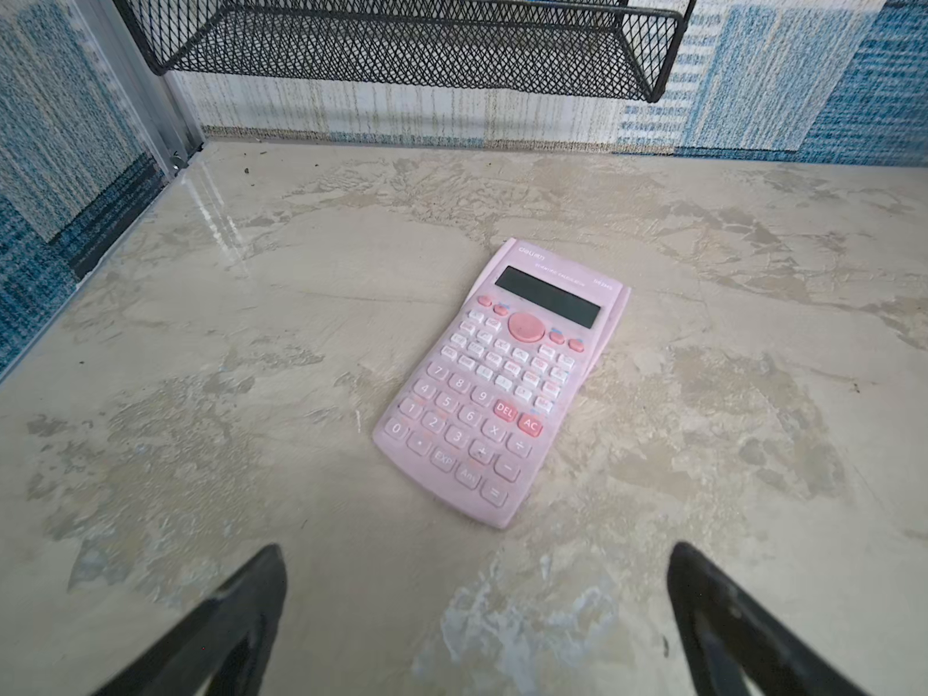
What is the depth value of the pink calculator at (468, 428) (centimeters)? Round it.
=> Roughly 18 centimeters.
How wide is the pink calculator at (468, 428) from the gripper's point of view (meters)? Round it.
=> Roughly 0.08 meters.
